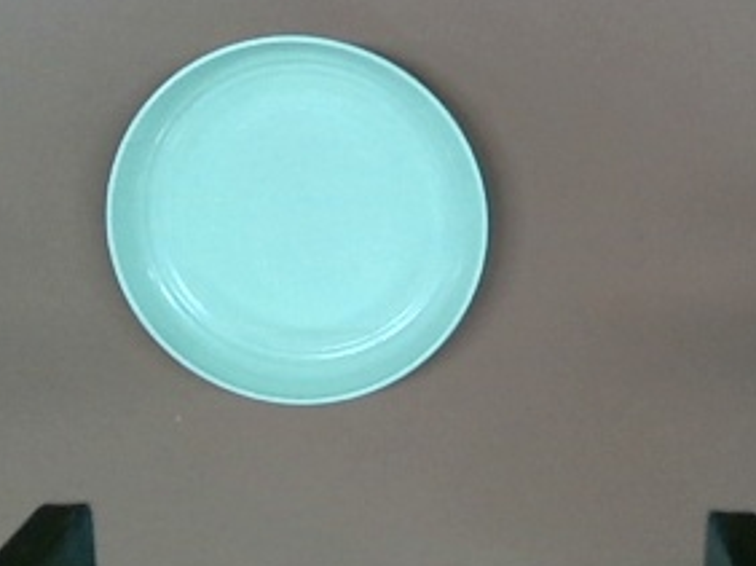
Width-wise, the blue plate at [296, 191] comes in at 19.8 cm.
